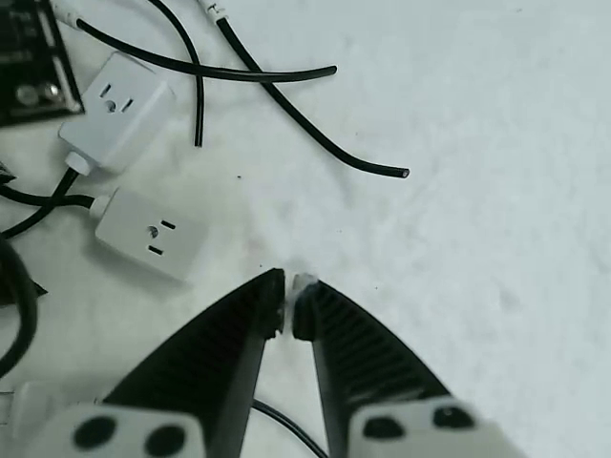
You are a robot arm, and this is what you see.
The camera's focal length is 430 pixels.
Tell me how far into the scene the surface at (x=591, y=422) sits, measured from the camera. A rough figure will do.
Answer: approx. 20 centimeters
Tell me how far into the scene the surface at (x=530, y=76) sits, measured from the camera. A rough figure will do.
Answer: approx. 22 centimeters
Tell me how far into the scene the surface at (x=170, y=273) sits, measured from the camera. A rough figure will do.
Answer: approx. 18 centimeters
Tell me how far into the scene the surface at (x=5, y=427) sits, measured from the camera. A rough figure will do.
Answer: approx. 19 centimeters
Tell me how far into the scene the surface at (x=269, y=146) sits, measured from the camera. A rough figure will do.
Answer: approx. 21 centimeters
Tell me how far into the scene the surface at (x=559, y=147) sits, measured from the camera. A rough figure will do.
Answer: approx. 22 centimeters
